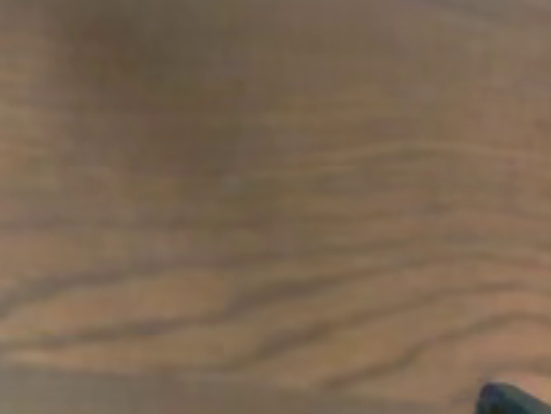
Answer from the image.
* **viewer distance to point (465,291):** 17 in.
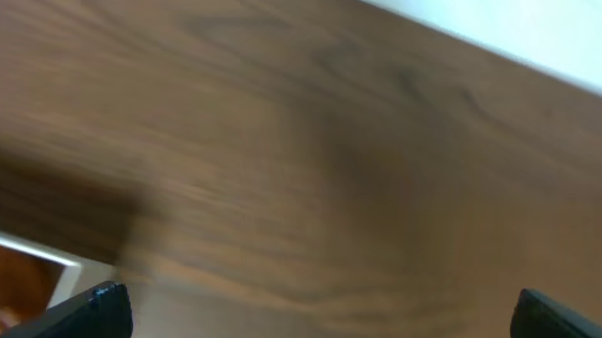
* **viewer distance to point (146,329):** 13 in.
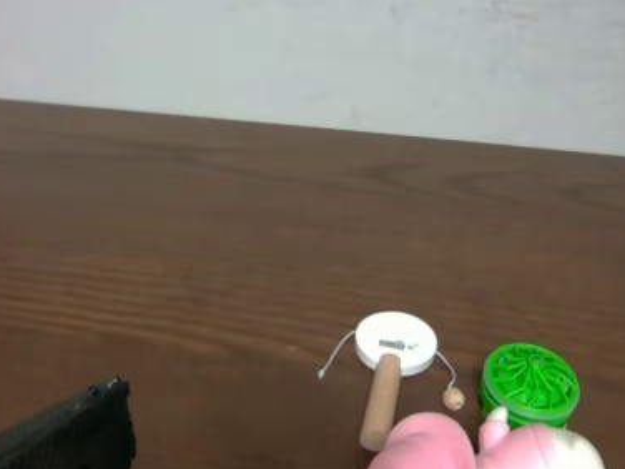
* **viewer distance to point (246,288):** 15 in.
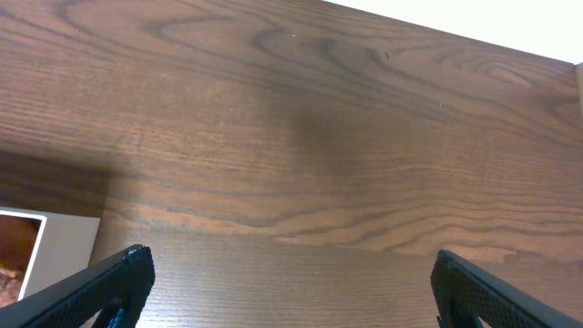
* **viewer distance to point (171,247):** 13 in.
